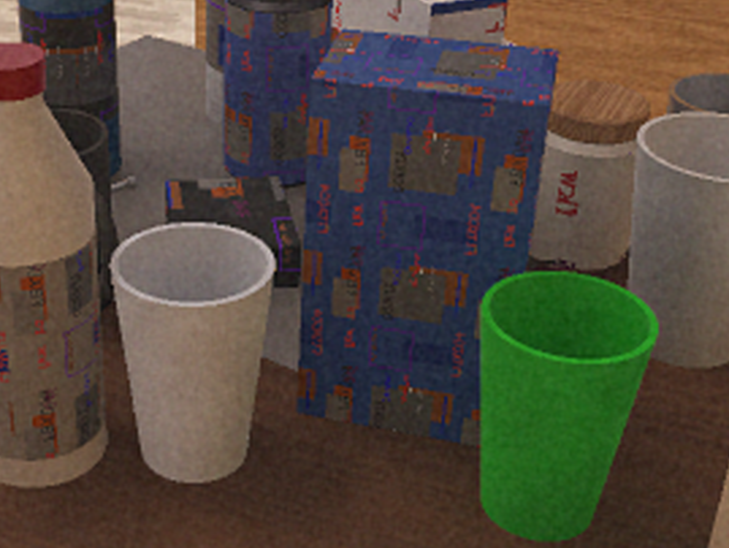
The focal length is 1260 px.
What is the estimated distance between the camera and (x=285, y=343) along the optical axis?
65.2 cm

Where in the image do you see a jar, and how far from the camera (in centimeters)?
[589,177], 69.5 centimeters

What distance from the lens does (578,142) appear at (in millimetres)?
691

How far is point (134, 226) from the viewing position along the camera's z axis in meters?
0.748

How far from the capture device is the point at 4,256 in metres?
0.481

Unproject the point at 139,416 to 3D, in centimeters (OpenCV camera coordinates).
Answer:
(-9.8, 6.3, 54.5)

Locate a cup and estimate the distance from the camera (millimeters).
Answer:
[554,400], 494 millimeters

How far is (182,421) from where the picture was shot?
0.531 metres

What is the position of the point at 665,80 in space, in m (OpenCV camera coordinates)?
(0.265, -0.173, 1.171)

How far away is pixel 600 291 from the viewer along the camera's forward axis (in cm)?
53.4

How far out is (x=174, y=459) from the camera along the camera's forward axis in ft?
1.789

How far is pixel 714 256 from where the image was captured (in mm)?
617
